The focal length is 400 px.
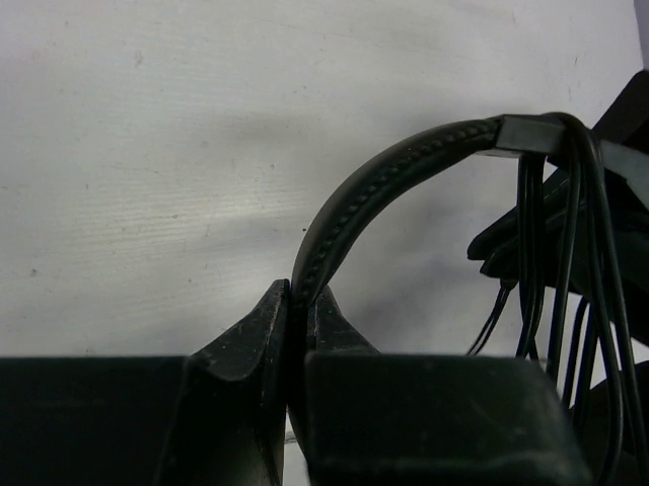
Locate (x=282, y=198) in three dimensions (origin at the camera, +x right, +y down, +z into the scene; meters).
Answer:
(-0.021, -0.029, 0.242)

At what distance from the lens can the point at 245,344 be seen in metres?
0.087

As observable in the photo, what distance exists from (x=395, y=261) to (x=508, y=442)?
25.6 centimetres

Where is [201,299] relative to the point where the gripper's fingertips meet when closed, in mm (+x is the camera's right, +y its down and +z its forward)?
(-57, 11, 65)

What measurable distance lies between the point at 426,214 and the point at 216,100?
169mm

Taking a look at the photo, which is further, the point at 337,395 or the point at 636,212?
the point at 636,212

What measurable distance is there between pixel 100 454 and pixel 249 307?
0.656ft

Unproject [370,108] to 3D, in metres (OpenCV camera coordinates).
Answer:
(0.038, -0.098, 0.281)

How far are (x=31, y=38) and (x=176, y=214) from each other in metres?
0.103

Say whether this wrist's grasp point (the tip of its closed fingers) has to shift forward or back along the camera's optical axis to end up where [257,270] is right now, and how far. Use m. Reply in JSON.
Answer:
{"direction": "forward", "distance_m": 0.082}

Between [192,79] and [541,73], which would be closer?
[192,79]

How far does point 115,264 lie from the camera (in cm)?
19.5

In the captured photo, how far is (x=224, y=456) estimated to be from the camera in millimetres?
56

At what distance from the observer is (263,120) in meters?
0.240

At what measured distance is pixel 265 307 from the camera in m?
0.115

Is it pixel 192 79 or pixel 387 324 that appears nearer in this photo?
pixel 192 79

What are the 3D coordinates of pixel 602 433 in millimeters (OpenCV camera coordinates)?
(123, 81, 170)

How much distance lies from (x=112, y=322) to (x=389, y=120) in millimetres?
222

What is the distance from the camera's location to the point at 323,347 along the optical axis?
8.5 cm

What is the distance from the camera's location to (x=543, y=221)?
0.499 ft

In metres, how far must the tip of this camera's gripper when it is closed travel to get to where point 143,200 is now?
0.107

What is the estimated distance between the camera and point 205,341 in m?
0.214

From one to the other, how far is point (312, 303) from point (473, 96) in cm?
29.4

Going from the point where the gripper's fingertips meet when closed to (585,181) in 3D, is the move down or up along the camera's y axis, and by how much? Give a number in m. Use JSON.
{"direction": "up", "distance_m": 0.038}

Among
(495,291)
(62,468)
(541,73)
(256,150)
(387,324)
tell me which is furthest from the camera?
(541,73)

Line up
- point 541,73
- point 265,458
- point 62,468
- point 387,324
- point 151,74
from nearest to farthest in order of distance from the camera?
point 62,468, point 265,458, point 151,74, point 387,324, point 541,73

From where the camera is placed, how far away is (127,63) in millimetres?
204
